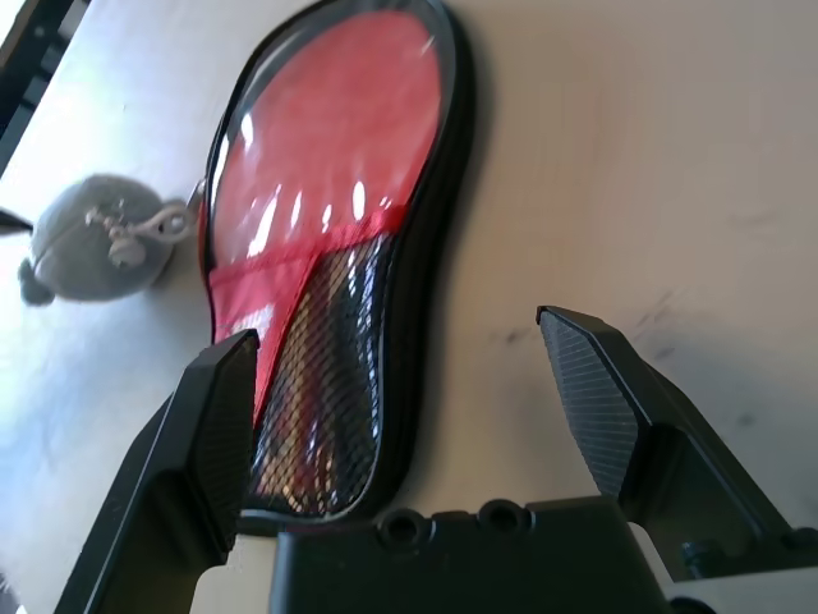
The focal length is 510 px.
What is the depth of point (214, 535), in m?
0.088
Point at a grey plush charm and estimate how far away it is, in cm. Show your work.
Position in the image: (104, 239)
Edge pixels: (102, 175), (110, 299)
Size in the image = sqrt((110 - 102)^2 + (299 - 175)^2) = 124 px
Actual size ≈ 7.9 cm
Distance = focal length * actual size / size in the image = 510 * 7.9 / 124 = 32.5 cm
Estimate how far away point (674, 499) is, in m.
0.085
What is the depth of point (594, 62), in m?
0.203
